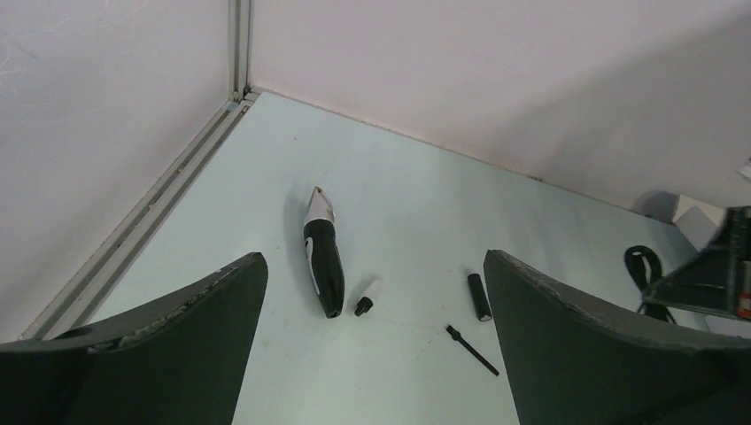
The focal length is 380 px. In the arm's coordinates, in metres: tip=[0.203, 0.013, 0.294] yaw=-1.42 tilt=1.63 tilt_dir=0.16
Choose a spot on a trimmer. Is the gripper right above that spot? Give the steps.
Trimmer: pixel (322, 257)
Where the gripper would land: below the picture
Gap right in the picture ≈ 0.001 m
Gap up in the picture ≈ 0.191 m
Picture right, in the arm's axes = (cos(yaw), sin(yaw)) = (cos(-1.42), sin(-1.42)) = (0.150, -0.989)
Picture up, in the arm's axes = (-sin(yaw), cos(yaw)) = (0.989, 0.150)
Move = gap right * picture right + gap up * picture up = 0.001 * (0.150, -0.989) + 0.191 * (0.989, 0.150) = (0.189, 0.028) m
New position = tip + move = (0.203, 0.013) + (0.189, 0.028) = (0.392, 0.041) m
Length of the move = sqrt(0.189^2 + 0.028^2) = 0.191 m
Lined up (within 0.02 m)? 0.191 >= 0.02, so no
